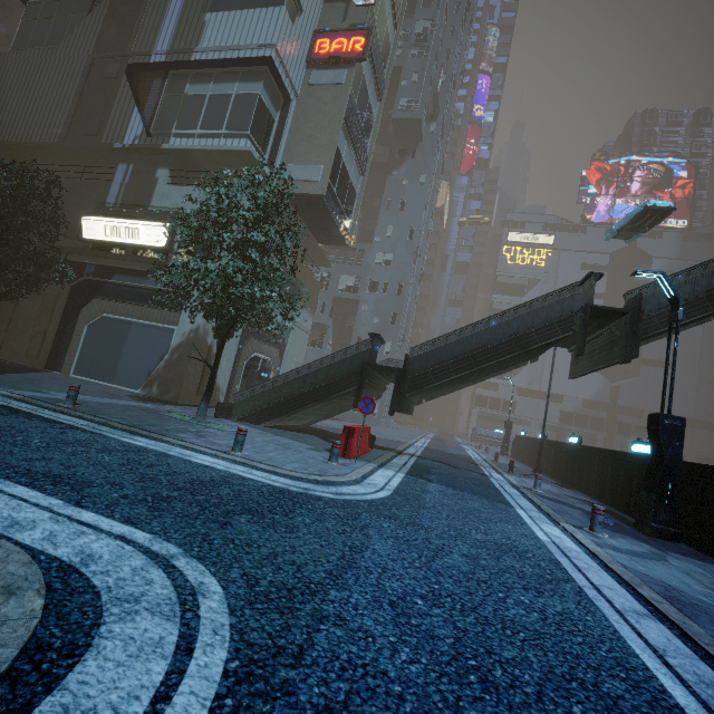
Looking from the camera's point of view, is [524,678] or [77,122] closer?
[524,678]

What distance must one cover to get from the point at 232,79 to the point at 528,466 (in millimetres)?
28625

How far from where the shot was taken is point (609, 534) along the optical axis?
7926 millimetres

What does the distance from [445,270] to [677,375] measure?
47.0 meters

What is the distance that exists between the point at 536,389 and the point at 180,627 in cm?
7806

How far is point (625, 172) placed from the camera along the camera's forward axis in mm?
74812

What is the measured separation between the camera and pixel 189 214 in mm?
10961

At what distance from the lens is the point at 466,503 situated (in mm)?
7957

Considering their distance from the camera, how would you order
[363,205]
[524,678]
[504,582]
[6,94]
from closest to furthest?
[524,678] < [504,582] < [6,94] < [363,205]

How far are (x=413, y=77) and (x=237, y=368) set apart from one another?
35353 mm

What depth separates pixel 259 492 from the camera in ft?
18.0

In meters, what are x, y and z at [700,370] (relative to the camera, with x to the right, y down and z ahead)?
(63.06, 2.56, 65.62)

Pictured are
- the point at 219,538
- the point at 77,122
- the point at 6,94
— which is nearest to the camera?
the point at 219,538

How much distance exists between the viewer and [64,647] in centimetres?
199

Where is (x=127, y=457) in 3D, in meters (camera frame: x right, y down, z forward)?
(-3.74, 1.64, 5.82)

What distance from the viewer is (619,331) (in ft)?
36.8

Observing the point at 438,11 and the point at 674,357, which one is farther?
the point at 438,11

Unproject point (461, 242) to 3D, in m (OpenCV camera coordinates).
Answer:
(22.01, -24.12, 75.31)

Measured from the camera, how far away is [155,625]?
2268 mm

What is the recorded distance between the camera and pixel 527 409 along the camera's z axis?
7119 centimetres

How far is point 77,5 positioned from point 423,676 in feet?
121

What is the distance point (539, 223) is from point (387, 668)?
9005 centimetres

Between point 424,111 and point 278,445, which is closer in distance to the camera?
point 278,445
